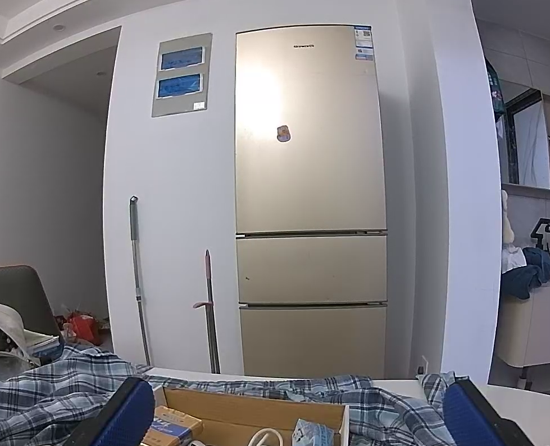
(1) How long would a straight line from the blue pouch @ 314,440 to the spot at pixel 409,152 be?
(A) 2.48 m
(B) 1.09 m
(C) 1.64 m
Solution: (C) 1.64 m
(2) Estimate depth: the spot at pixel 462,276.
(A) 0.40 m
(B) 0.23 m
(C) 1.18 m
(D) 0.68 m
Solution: (C) 1.18 m
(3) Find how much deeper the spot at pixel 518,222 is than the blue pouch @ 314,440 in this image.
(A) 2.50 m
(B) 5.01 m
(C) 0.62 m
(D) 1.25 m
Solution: (D) 1.25 m
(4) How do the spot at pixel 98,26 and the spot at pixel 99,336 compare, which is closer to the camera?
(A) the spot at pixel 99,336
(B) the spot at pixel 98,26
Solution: (B) the spot at pixel 98,26
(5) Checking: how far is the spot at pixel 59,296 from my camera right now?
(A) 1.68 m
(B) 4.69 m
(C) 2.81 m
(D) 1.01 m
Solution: (C) 2.81 m
